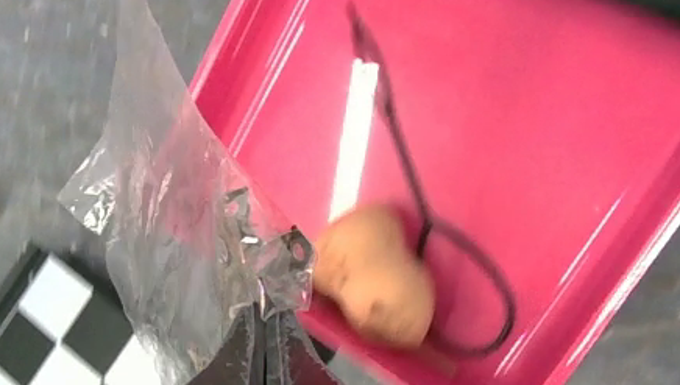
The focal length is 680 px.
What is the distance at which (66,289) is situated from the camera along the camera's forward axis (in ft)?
1.208

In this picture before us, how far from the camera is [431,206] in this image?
265 mm

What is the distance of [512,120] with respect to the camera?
0.837 ft

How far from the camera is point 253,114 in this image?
0.280 m

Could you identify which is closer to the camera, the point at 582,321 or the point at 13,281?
the point at 582,321

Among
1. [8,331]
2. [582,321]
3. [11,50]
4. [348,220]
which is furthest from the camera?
[11,50]

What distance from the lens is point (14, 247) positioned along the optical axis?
42.0 cm

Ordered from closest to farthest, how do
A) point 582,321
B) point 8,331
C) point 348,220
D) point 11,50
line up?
1. point 582,321
2. point 348,220
3. point 8,331
4. point 11,50

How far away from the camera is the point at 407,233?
0.876 feet

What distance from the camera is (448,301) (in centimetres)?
26.2

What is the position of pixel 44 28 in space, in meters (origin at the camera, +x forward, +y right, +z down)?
(0.453, -0.203, -0.112)

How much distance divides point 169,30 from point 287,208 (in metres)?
0.210

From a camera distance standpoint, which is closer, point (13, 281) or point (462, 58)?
point (462, 58)

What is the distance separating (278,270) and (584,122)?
0.141 meters

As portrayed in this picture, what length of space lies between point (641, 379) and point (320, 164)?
0.203 meters

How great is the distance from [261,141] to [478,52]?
0.300 feet

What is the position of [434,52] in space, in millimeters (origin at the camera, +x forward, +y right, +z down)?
(263, 35, -52)

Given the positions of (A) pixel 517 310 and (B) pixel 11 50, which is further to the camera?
(B) pixel 11 50

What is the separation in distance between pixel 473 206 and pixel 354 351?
0.232 feet

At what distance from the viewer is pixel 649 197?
23.3cm

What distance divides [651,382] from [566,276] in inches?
5.51

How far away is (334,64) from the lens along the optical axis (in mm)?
274

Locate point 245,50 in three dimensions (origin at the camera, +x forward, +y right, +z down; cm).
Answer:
(26.9, -3.8, -5.6)
